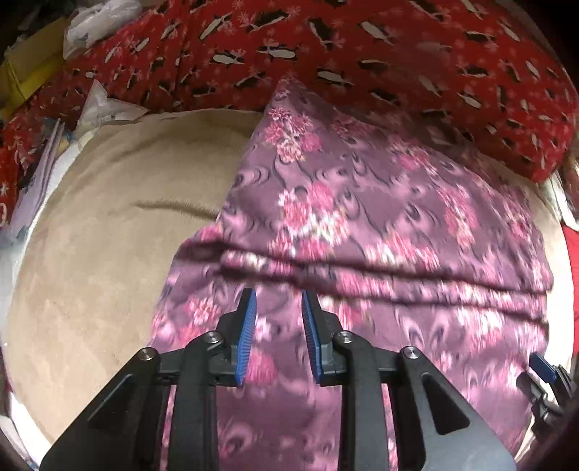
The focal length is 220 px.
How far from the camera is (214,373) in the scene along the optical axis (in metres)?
0.062

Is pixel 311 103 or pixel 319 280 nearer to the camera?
pixel 319 280

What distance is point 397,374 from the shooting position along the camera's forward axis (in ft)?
0.203

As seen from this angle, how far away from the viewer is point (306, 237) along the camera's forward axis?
14.6 centimetres

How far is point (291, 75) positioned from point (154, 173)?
21.2 centimetres

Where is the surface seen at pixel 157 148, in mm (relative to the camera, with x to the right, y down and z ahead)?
(-150, -109, 224)

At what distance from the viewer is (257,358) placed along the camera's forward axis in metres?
0.124

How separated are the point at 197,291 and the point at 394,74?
0.332m

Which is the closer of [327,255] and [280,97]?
[327,255]

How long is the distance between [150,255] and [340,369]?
0.161 meters

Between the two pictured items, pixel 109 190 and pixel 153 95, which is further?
pixel 153 95

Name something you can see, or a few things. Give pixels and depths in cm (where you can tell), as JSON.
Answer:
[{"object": "red patterned cloth", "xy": [325, 54], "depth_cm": 20.8}, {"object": "yellow box", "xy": [25, 73]}]

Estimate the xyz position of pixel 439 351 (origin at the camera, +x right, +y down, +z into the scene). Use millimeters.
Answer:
(111, 80, 113)

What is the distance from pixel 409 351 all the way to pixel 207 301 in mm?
122

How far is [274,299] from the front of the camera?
142 millimetres

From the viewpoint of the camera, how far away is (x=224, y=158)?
0.207 m

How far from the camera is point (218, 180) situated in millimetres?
193

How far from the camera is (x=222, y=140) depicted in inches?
8.69
